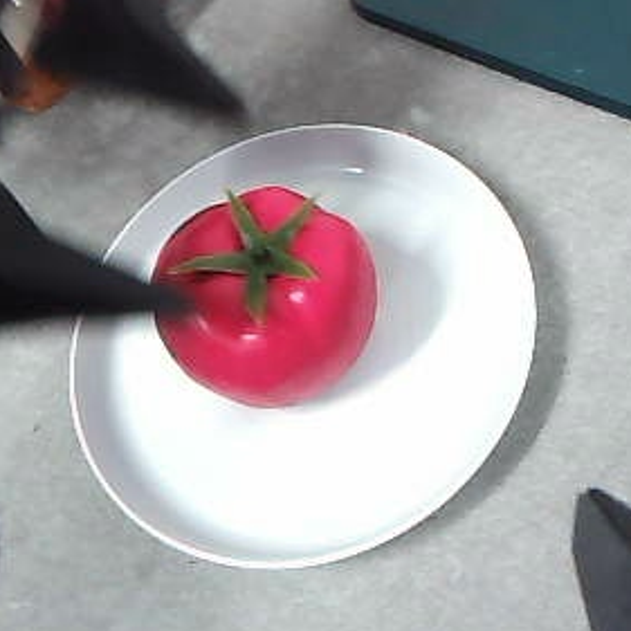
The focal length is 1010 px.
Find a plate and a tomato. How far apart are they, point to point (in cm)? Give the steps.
Plate: pixel (414, 398), depth ≈ 37.2 cm
Tomato: pixel (268, 295), depth ≈ 33.4 cm
Difference across the image ≈ 6.6 cm
Depth difference = 37.2 − 33.4 = 3.8 cm
Straight-line distance = √(difference across the image² + depth difference²) = √(6.6² + 3.8²) = 7.6 cm
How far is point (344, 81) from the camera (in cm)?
45.6
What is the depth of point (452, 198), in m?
0.398
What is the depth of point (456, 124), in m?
0.427
